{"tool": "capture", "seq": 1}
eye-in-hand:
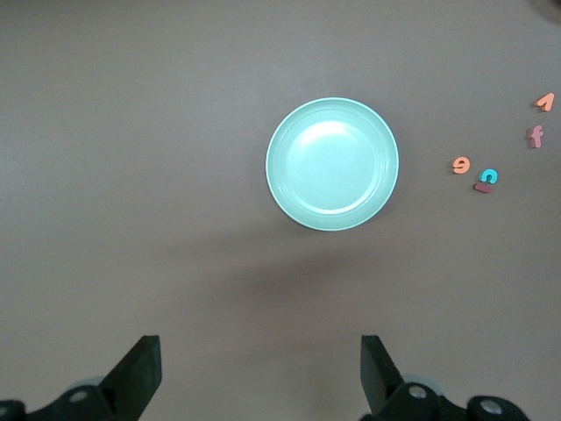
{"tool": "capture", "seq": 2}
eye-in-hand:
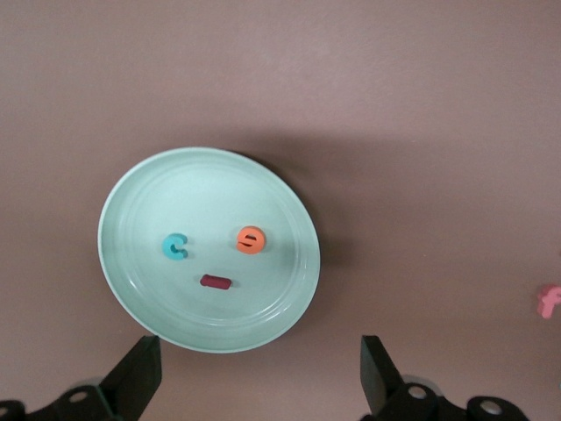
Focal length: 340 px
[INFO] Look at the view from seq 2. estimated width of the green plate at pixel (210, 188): 20 cm
